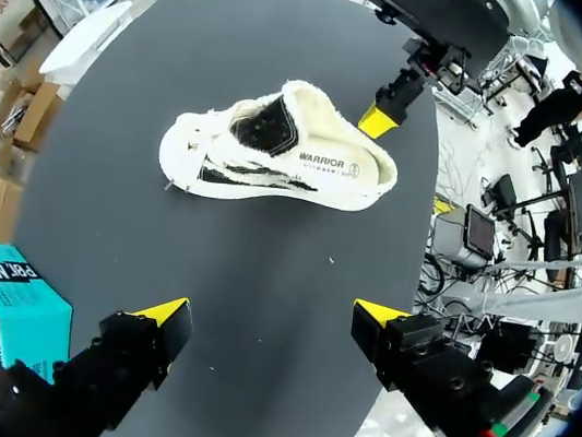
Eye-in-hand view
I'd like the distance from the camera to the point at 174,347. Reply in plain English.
That's 8.0 centimetres.
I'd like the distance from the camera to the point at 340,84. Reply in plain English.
That's 30.7 centimetres.
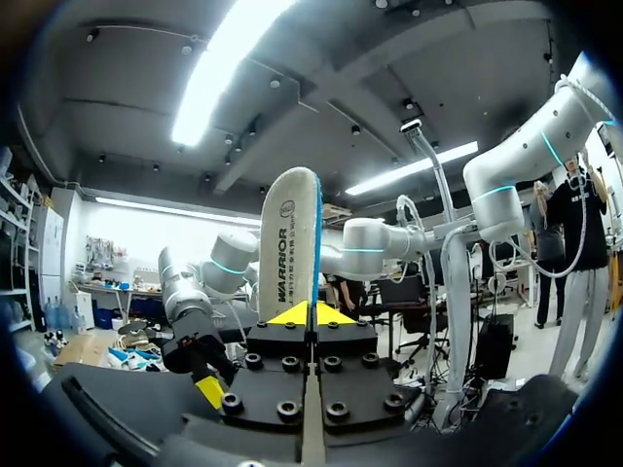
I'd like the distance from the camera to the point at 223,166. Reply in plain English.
That's 387.6 centimetres.
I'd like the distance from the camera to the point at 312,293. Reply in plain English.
That's 11.7 centimetres.
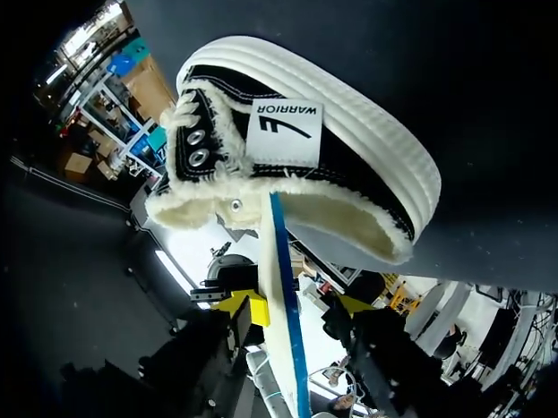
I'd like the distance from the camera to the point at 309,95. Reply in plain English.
That's 8.2 centimetres.
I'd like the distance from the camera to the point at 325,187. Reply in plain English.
That's 7.7 centimetres.
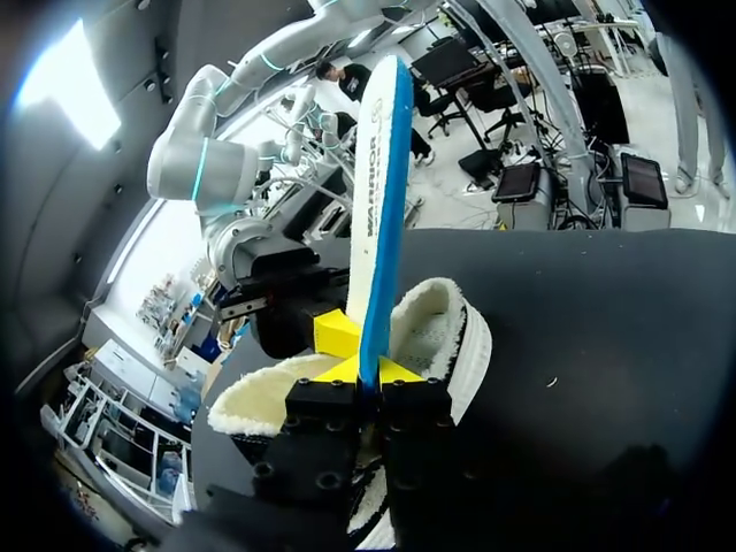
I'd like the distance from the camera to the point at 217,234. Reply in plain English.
That's 25.4 centimetres.
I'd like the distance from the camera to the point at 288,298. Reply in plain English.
That's 17.7 centimetres.
